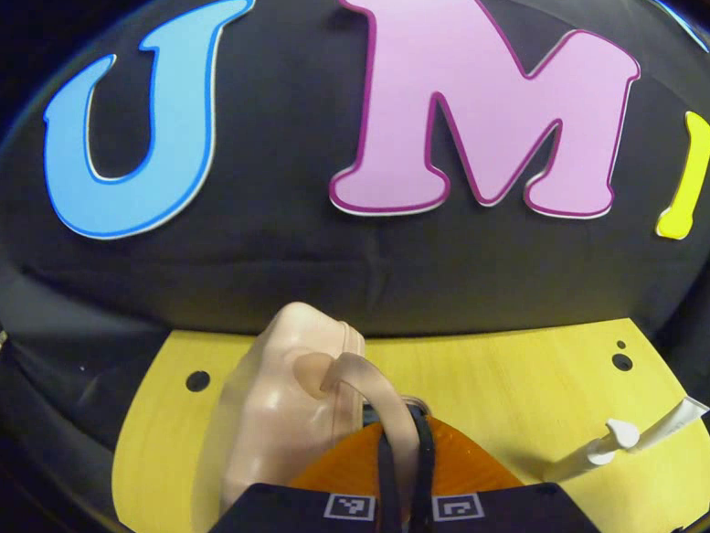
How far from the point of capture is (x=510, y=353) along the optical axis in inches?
19.32

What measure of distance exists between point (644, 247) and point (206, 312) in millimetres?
781

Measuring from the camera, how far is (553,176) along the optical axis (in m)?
0.26

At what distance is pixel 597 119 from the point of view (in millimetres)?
205

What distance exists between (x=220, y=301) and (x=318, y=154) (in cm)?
29.6

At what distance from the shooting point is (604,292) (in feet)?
1.35

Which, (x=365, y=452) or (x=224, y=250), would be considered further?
(x=224, y=250)

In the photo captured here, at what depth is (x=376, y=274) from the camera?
1.197 feet

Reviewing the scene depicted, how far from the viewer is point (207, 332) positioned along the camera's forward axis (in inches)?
21.82

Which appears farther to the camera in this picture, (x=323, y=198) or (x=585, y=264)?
(x=585, y=264)

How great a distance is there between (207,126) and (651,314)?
3.276 ft

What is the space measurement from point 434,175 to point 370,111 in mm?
93

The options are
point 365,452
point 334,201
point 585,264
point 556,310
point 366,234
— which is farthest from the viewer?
point 556,310

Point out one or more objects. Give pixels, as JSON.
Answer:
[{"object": "suitcase", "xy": [280, 409]}]

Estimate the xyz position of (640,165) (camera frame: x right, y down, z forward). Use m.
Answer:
(0.371, -0.175, 0.233)

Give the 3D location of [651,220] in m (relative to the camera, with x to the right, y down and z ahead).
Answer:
(0.470, -0.102, 0.289)

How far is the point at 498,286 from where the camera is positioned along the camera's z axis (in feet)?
1.29

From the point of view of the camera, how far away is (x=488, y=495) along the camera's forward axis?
0.170 feet
